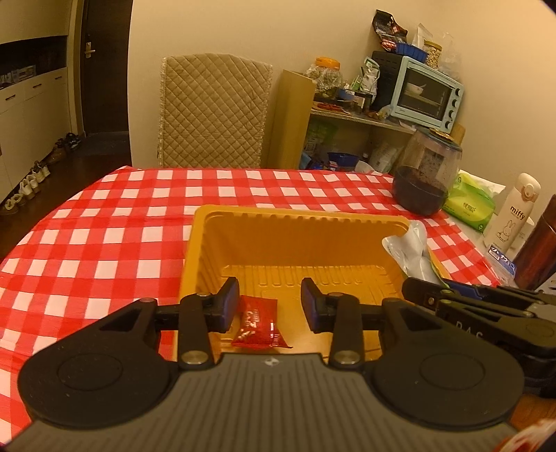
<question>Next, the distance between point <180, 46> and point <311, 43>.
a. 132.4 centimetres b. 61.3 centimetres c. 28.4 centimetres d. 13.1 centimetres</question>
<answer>b</answer>
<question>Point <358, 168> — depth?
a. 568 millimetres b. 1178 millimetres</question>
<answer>b</answer>
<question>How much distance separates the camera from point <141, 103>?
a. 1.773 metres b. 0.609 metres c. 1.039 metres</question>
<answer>c</answer>
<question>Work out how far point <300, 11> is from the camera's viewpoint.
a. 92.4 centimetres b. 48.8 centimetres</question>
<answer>a</answer>
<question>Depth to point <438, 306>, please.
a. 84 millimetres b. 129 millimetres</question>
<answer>b</answer>
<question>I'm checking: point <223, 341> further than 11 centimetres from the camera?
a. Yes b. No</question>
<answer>a</answer>
